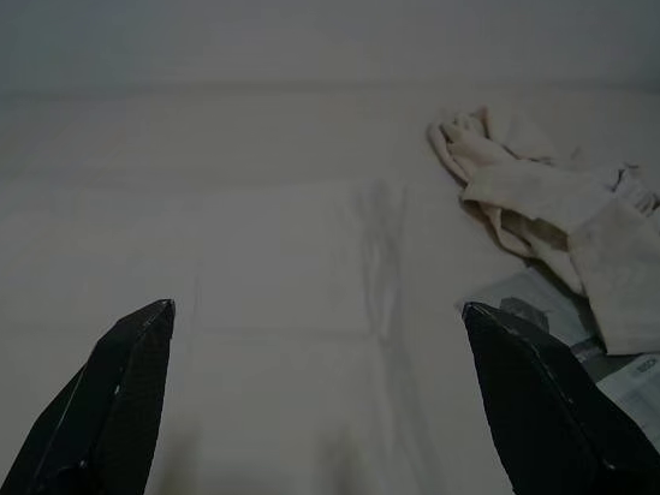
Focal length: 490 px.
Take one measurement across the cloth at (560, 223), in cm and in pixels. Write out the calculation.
Real size ≈ 14.5 cm
Edges: (527, 257), (620, 165)
Size in pixels = √((620 - 527)² + (257 - 165)²) = 131 px
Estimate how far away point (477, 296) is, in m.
0.486
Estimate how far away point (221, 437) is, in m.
0.258
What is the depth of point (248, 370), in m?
0.287
